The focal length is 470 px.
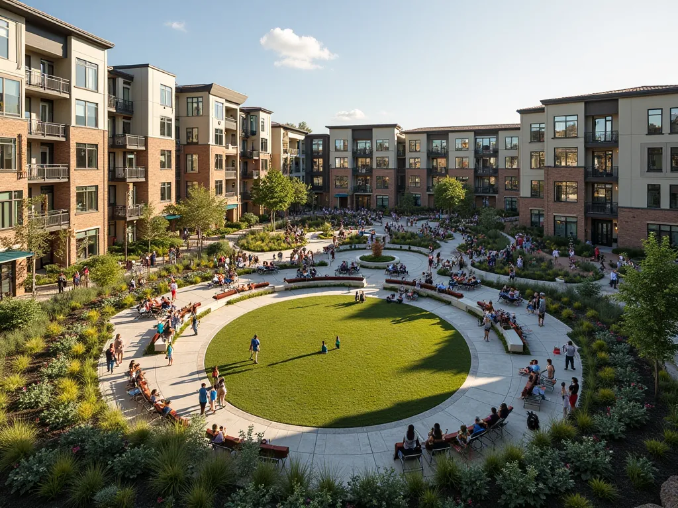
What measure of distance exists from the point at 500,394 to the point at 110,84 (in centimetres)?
4185

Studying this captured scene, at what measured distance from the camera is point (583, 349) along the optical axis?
68.4 feet

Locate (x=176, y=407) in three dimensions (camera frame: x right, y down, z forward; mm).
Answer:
(-5850, 5516, 16875)

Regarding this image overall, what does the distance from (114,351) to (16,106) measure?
19.6 m

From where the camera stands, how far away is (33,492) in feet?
39.4

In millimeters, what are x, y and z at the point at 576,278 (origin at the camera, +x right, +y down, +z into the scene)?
(16784, 1756, 33156)

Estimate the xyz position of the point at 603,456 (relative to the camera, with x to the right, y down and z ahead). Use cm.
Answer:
(720, 552, 1277)

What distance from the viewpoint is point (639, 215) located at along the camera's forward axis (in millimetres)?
42906

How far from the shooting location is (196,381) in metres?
18.9

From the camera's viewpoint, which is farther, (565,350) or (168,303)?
(168,303)

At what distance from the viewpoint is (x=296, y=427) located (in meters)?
15.6

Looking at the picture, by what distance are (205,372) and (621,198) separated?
136 ft

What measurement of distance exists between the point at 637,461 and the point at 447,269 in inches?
943

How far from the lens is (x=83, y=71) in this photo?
3559 centimetres

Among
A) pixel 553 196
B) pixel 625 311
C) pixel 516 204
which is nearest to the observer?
pixel 625 311

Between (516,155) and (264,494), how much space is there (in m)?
73.4

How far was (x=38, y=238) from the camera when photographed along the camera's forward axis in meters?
28.4

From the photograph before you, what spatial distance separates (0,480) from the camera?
1254cm

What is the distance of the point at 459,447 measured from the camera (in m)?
14.0

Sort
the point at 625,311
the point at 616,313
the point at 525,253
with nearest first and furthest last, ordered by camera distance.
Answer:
1. the point at 625,311
2. the point at 616,313
3. the point at 525,253

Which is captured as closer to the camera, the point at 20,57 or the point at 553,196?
the point at 20,57

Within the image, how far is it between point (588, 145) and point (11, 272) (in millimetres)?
49986

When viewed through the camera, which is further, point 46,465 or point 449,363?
point 449,363
